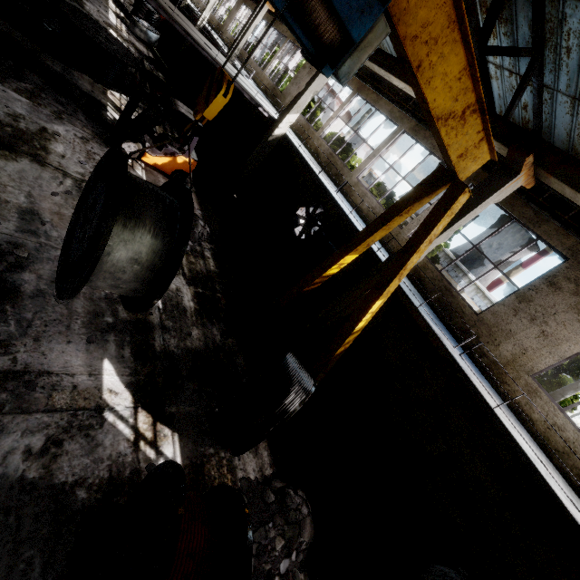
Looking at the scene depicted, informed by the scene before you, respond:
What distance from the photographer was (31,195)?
6273mm

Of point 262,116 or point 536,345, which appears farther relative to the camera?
point 262,116

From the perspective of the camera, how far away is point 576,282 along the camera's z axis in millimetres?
7547

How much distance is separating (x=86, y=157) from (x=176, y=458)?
859cm

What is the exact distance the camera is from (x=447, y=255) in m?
51.7

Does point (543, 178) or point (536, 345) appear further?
point (536, 345)

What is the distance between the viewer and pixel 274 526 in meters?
5.30

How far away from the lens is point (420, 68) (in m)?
3.74

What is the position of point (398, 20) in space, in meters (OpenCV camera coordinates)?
(1.21, -3.01, 3.24)

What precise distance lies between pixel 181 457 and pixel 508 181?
28.4 feet

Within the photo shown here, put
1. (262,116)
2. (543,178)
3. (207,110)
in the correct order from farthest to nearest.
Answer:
1. (262,116)
2. (543,178)
3. (207,110)

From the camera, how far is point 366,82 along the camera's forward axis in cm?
1405

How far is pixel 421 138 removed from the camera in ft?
37.7

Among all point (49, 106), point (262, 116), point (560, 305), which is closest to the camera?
point (560, 305)

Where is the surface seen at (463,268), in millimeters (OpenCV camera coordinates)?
(30109, -3695, 50312)

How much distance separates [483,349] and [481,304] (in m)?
62.2

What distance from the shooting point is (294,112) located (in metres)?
12.5

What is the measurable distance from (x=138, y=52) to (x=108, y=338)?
2330cm

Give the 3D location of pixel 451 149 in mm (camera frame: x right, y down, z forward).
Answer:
(2798, -2422, 5016)

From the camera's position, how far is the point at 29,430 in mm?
3889

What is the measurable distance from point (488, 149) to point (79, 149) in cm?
1039

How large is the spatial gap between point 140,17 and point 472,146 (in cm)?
3144

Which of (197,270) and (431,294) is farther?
(431,294)
